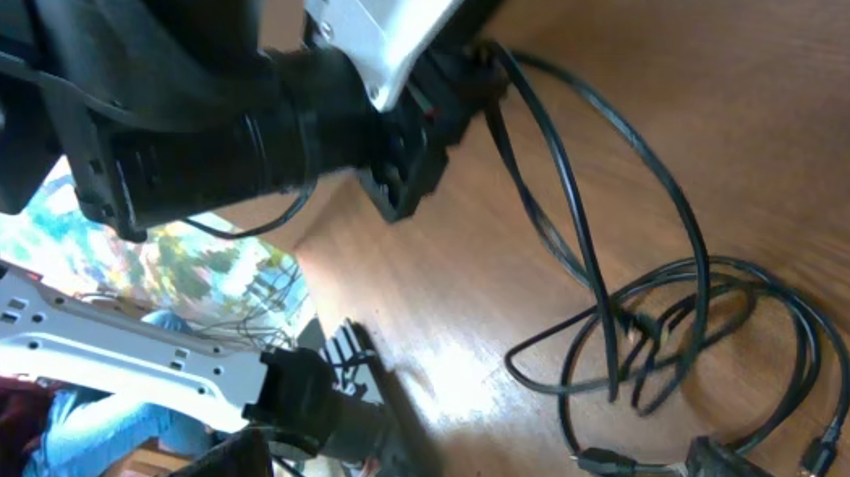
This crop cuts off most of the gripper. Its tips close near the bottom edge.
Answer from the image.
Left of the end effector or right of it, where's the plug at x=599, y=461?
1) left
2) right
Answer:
2)
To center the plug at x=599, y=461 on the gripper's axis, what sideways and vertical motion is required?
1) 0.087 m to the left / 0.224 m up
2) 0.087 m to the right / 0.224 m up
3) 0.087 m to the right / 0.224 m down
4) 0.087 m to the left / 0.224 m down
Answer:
3)
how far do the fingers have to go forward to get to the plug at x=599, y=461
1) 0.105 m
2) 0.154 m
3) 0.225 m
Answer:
3)
